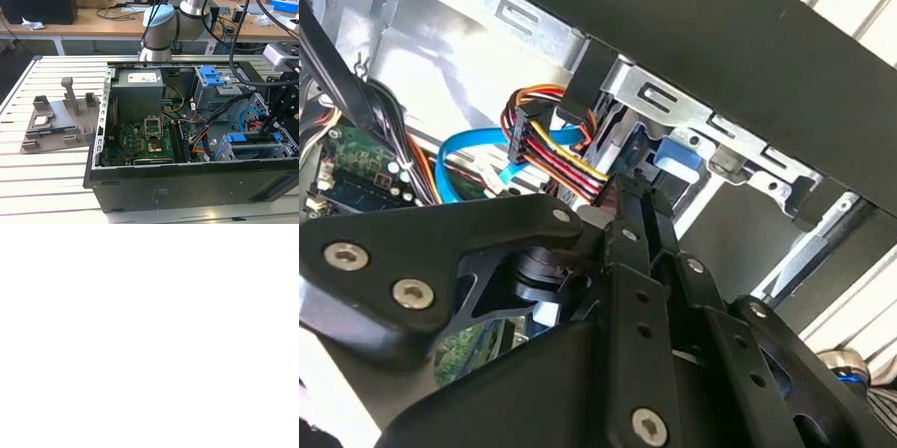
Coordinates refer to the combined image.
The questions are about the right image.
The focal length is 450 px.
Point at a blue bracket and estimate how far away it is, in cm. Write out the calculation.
Pixel: (679, 161)
Opposite edges: (656, 148), (698, 171)
Span in pixels = √((698 - 656)² + (171 - 148)²) = 48 px
Real span ≈ 1.7 cm
Depth = focal length · real span / span in pixels = 450 · 1.7 / 48 = 15.9 cm
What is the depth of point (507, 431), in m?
0.063
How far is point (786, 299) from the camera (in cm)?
17.5
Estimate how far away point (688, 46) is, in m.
0.127
